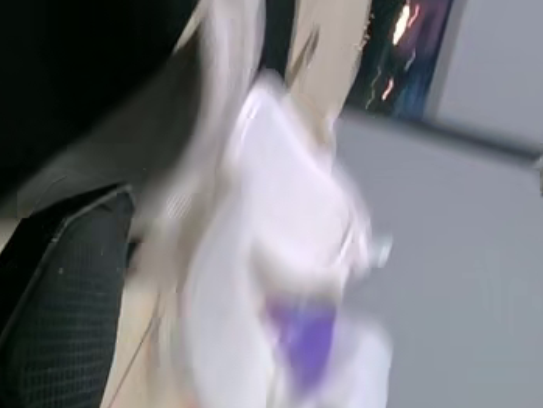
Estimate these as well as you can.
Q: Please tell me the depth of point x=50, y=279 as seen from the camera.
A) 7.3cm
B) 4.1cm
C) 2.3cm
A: A
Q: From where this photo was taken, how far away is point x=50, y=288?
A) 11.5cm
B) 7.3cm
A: B
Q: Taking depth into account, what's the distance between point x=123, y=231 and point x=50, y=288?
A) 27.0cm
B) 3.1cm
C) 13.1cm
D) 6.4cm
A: B
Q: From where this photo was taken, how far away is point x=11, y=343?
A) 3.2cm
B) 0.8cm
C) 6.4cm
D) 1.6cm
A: C
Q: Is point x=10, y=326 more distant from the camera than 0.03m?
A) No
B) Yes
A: B
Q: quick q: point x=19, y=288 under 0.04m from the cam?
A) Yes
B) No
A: B
